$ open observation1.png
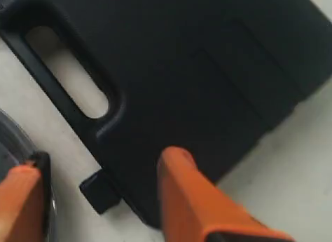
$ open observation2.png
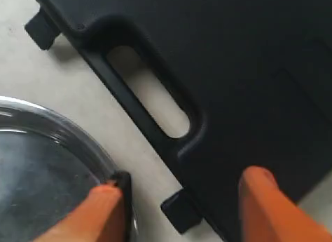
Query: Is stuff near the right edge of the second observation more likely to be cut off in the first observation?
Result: No
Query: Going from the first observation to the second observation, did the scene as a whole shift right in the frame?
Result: Yes
